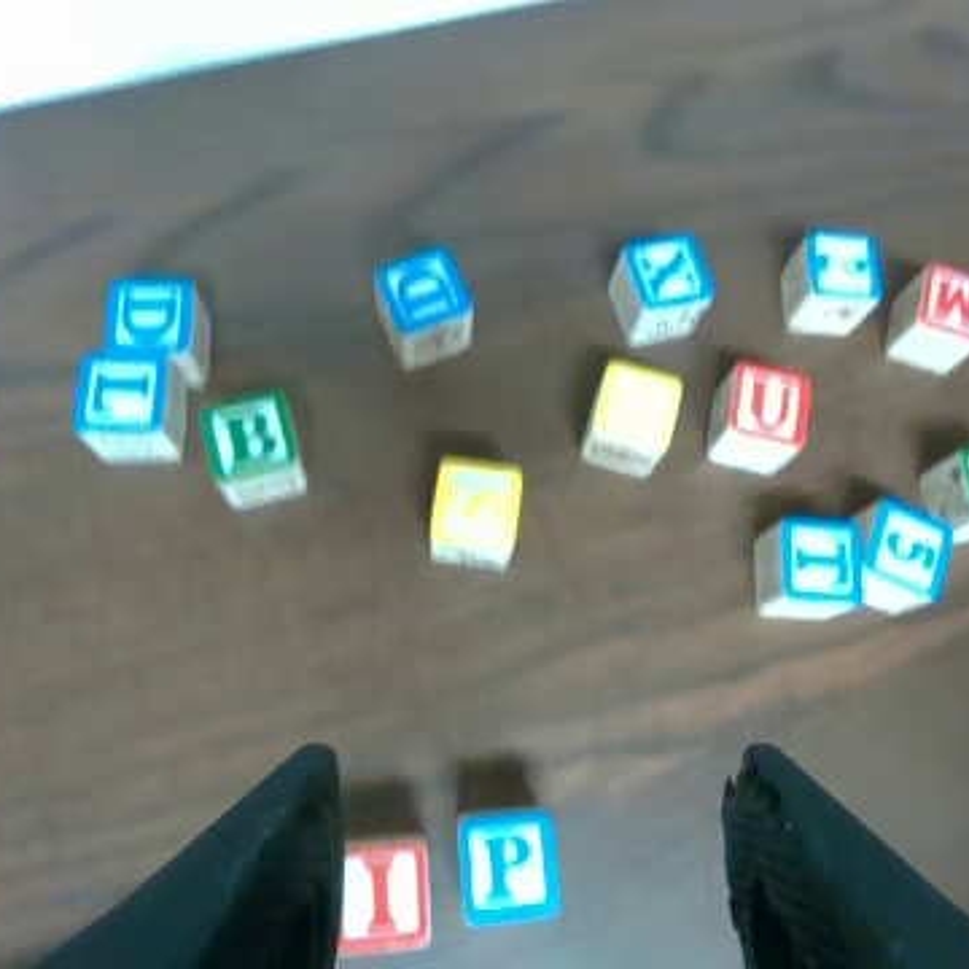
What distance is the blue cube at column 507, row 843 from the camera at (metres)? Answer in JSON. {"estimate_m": 0.278}
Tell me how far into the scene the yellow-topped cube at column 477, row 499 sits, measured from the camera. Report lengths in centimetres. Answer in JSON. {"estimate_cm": 31.2}
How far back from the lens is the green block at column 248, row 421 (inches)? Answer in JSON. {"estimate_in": 12.3}
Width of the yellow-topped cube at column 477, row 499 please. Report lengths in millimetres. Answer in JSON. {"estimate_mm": 30}
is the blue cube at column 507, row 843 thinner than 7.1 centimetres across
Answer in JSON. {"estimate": true}
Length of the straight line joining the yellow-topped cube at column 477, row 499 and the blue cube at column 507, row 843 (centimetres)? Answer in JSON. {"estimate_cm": 11.5}
